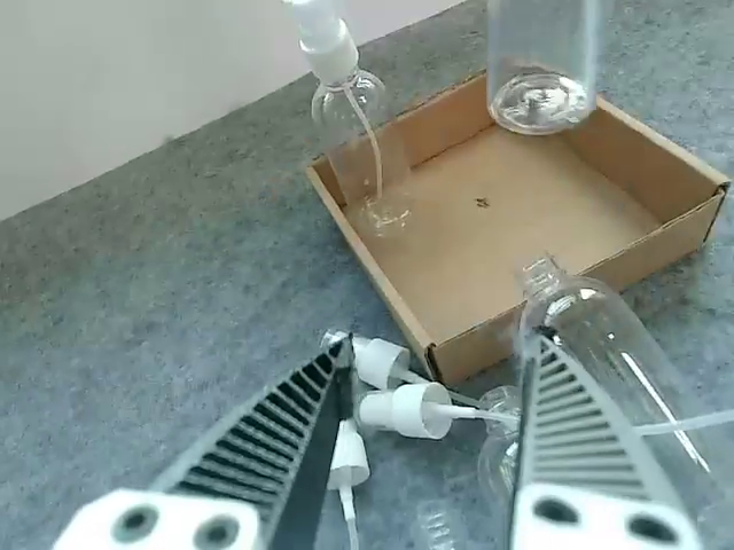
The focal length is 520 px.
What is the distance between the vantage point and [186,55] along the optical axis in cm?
41.6

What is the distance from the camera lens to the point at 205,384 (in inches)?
11.18

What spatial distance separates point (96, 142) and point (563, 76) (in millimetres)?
387

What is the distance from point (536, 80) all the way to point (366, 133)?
0.295ft

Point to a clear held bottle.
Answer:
(538, 57)

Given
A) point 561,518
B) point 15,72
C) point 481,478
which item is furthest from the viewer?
point 15,72

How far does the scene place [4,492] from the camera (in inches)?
10.90

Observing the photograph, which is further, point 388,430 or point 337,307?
point 337,307

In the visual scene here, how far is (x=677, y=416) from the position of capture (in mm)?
211

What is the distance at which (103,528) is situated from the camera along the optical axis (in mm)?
72

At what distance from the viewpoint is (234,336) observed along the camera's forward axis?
0.300 metres

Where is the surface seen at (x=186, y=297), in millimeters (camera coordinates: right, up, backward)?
(-115, -15, -329)

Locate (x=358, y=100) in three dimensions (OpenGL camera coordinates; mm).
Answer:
(-4, 83, -249)

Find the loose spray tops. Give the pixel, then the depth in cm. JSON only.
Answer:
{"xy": [400, 410], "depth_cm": 21.6}

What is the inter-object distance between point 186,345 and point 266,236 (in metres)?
0.087

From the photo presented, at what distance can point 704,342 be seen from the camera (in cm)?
22.6

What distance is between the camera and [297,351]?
281mm

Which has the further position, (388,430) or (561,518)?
(388,430)

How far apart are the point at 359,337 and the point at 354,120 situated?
111 millimetres
